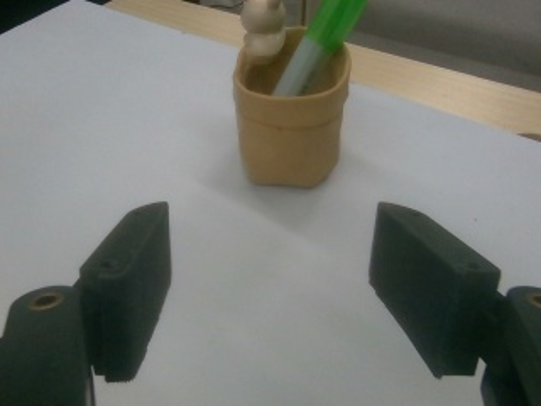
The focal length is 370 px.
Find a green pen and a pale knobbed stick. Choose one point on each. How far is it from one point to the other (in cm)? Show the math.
Green pen: at (322, 43), depth ≈ 20.5 cm
Pale knobbed stick: at (262, 29), depth ≈ 21.4 cm
Offset in the image plane ≈ 3.5 cm
Depth offset = 21.4 - 20.5 = 0.9 cm
Total distance = √(offset in the image plane² + depth offset²) = √(3.5² + 0.9²) = 3.6 cm
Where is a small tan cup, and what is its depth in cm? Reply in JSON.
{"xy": [291, 127], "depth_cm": 20.3}
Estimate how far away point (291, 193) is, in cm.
25.2
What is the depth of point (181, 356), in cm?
19.2
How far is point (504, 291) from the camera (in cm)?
20.0
